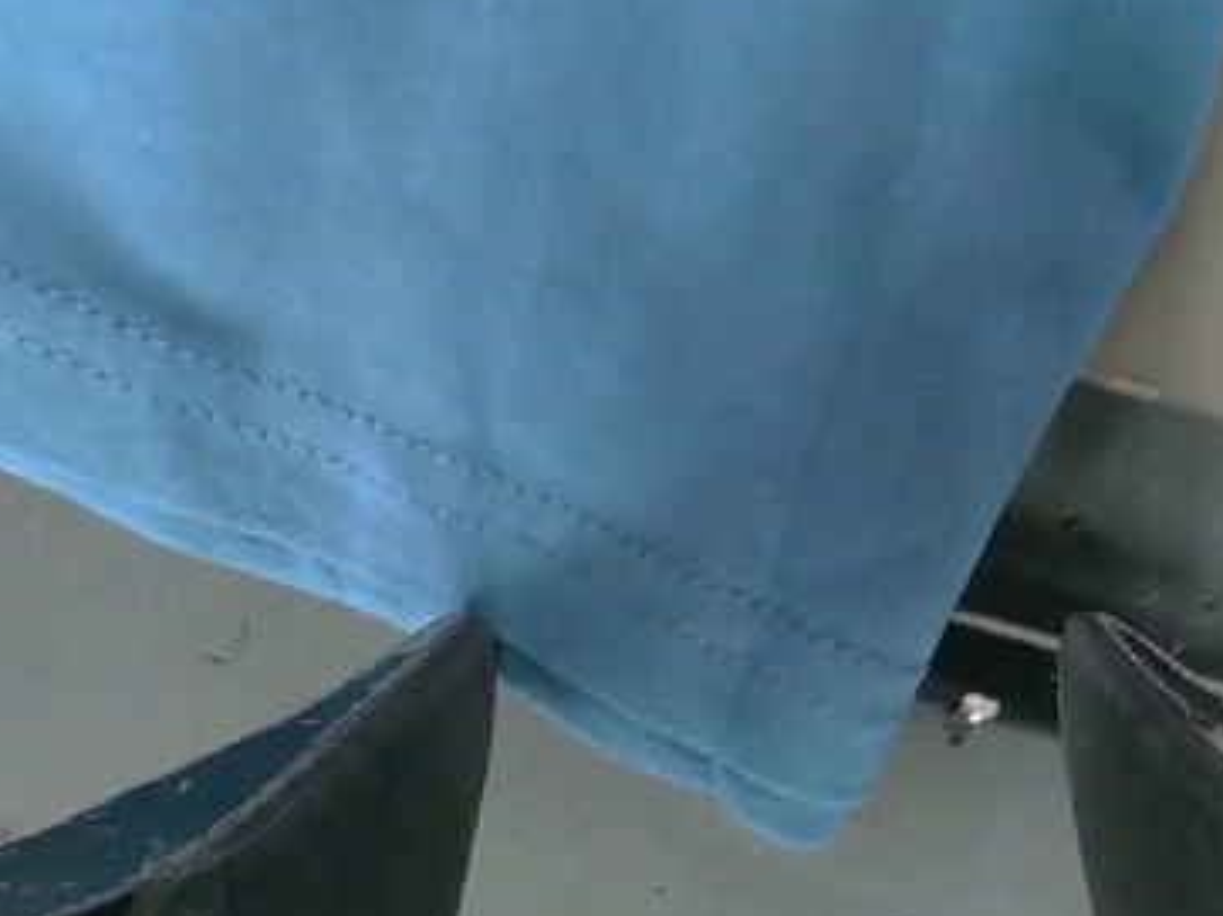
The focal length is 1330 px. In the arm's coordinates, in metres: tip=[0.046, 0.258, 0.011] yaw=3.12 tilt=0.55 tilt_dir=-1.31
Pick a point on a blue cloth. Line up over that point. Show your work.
Blue cloth: at (532, 130)
Going straight down, the gripper lands at: (774, 640)
Error right in the image ≈ -0.023 m
Error up in the image ≈ 0.057 m
Image right, in the arm's axes = (cos(yaw), sin(yaw)) = (cos(3.12), sin(3.12)) = (-1.000, 0.022)
Image up, in the arm's axes = (-sin(yaw), cos(yaw)) = (-0.022, -1.000)
Move = error right · image right + error up · image up = -0.023 · (-1.000, 0.022) + 0.057 · (-0.022, -1.000) = (0.022, -0.058) m
Target = tip + move = (0.046, 0.258) + (0.022, -0.058) = (0.068, 0.200) m
Distance to move = √(0.022² + (-0.058)²) = 0.062 m
Lined up before the move (within 0.02 m)? 0.062 ≥ 0.02, so no
